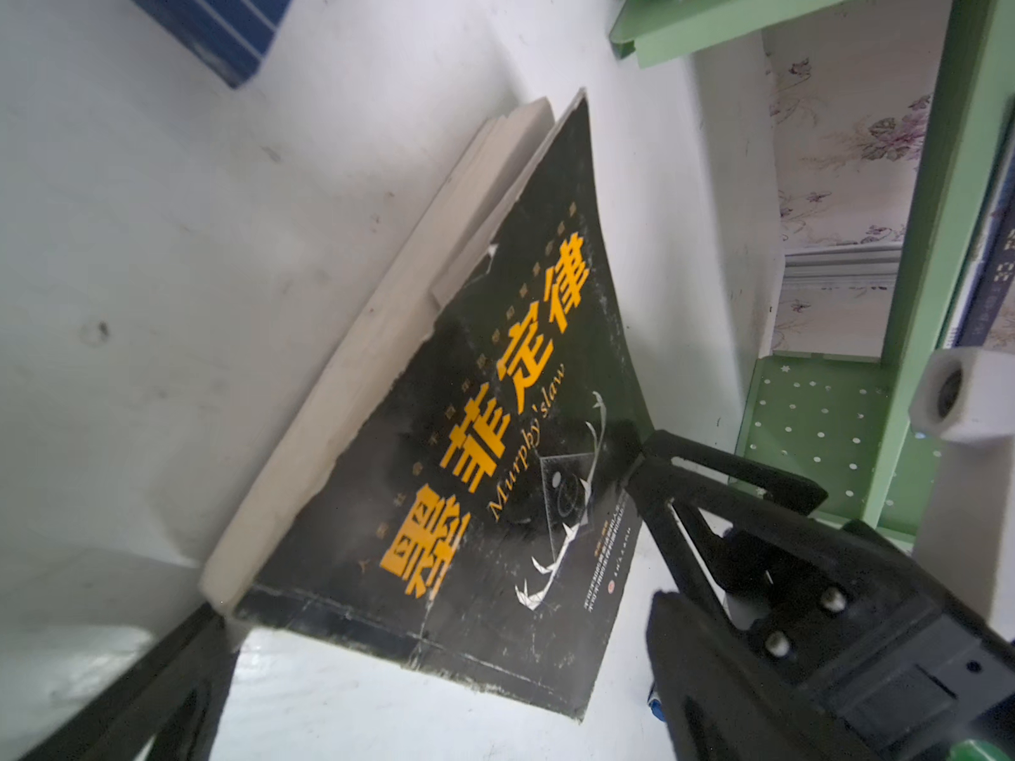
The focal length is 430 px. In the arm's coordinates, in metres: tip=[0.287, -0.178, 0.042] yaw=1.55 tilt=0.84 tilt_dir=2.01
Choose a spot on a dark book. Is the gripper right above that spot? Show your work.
Dark book: at (451, 559)
Going straight down, the gripper lands at: (389, 587)
Gap right in the image ≈ 0.023 m
Gap up in the image ≈ -0.003 m
Image right, in the arm's axes = (cos(yaw), sin(yaw)) = (cos(1.55), sin(1.55)) = (0.021, 1.000)
Image up, in the arm's axes = (-sin(yaw), cos(yaw)) = (-1.000, 0.021)
Move = gap right × image right + gap up × image up = 0.023 × (0.021, 1.000) + (-0.003) × (-1.000, 0.021) = (0.003, 0.023) m
Goal = tip + move = (0.287, -0.178) + (0.003, 0.023) = (0.290, -0.155) m
Length of the move = √(0.003² + 0.023²) = 0.023 m
Lined up (within 0.02 m)? 0.023 ≥ 0.02, so no
